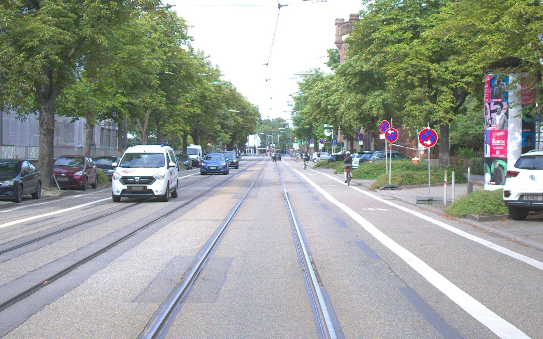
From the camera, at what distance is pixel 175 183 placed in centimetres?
3017

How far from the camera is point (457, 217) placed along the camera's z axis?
79.0 feet

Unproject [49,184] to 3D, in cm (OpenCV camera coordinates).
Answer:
(-780, 66, 3424)

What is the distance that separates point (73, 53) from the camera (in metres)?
37.2

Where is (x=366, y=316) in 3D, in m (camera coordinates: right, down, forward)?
(0.90, 1.39, 9.02)

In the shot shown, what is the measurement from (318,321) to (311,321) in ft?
0.35

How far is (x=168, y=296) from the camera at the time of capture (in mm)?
10196

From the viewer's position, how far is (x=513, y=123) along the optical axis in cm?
2905

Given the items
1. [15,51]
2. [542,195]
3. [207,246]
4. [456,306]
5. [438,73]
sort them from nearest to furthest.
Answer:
[456,306]
[207,246]
[542,195]
[15,51]
[438,73]

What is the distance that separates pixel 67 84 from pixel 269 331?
1211 inches

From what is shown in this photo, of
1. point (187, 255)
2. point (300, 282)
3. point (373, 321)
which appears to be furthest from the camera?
point (187, 255)

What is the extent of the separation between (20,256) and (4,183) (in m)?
17.5

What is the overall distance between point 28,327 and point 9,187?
2333cm

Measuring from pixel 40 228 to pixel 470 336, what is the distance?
41.3 feet

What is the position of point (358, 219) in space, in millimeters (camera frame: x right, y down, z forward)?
(2042, 1212, 22339)

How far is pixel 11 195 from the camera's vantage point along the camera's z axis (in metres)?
30.8

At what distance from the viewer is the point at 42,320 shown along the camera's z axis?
8.64 metres

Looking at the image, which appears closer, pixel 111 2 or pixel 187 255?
pixel 187 255

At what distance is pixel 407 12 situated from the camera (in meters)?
43.3

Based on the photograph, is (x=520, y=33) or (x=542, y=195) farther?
(x=520, y=33)

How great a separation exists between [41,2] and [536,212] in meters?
22.4

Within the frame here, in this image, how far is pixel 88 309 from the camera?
9.17 m

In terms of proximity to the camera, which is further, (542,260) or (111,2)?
(111,2)
